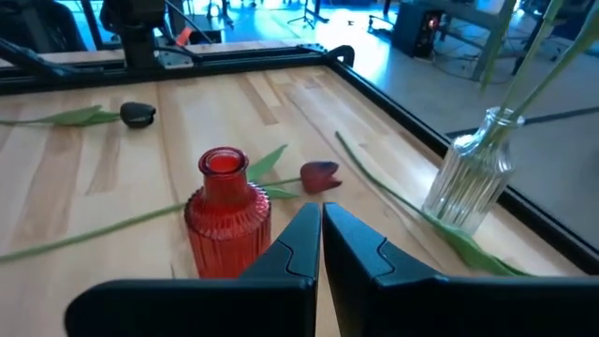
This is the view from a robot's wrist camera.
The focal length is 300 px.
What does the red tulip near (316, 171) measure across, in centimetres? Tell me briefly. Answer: The width across the red tulip near (316, 171) works out to 3.4 centimetres.
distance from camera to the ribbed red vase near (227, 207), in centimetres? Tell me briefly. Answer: The camera sees the ribbed red vase near (227, 207) at a depth of 18.9 centimetres.
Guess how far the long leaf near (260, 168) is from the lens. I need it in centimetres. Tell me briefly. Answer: The long leaf near (260, 168) has a depth from the camera of 35.1 centimetres.
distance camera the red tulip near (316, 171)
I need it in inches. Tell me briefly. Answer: Looking through the camera, the red tulip near (316, 171) is about 13.1 inches away.
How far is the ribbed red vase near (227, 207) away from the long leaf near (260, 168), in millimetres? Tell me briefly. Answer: From the ribbed red vase near (227, 207) to the long leaf near (260, 168) it is 164 millimetres.
